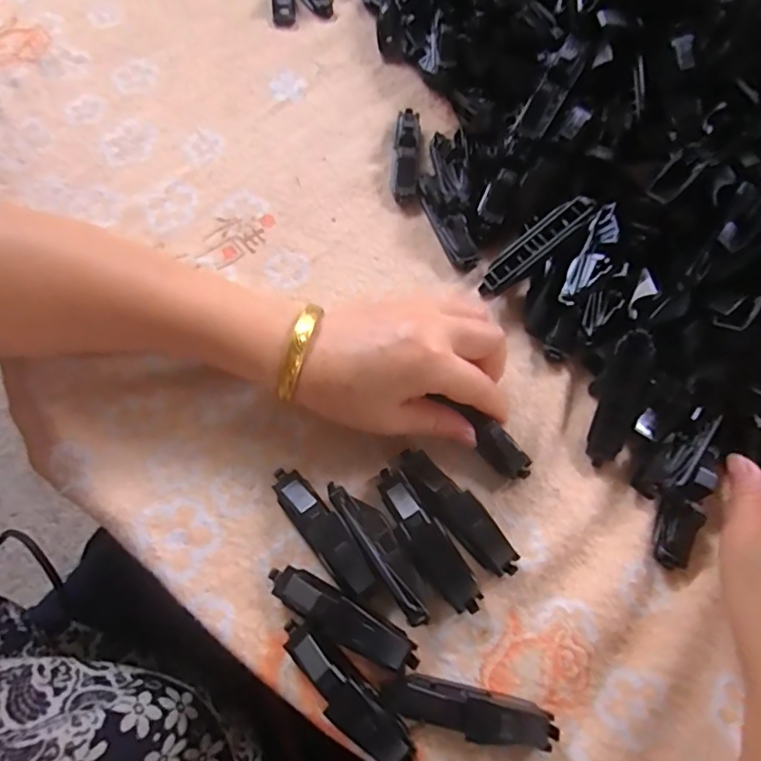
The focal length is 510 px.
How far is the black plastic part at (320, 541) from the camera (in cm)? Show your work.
Edge pixels: (278, 469), (370, 594)
True span: about 8.0 cm
Span in pixels = sqrt((370 - 278)^2 + (594 - 469)^2) = 155 px
Depth = focal length * true span / span in pixels = 510 * 8.0 / 155 = 26.3 cm
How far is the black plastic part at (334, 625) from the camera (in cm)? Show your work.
Edge pixels: (269, 575), (417, 665)
True span: about 8.4 cm
Span in pixels = sqrt((417 - 269)^2 + (665 - 575)^2) = 173 px
Depth = focal length * true span / span in pixels = 510 * 8.4 / 173 = 24.8 cm
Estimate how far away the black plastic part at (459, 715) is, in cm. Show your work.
Edge pixels: (380, 690), (559, 736)
True span: about 8.7 cm
Span in pixels = sqrt((559 - 380)^2 + (736 - 690)^2) = 185 px
Depth = focal length * true span / span in pixels = 510 * 8.7 / 185 = 24.0 cm
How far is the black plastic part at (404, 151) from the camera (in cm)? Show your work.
Edge pixels: (410, 108), (403, 207)
True span: about 7.1 cm
Span in pixels = sqrt((410 - 403)^2 + (207 - 108)^2) = 99 px
Depth = focal length * true span / span in pixels = 510 * 7.1 / 99 = 36.6 cm
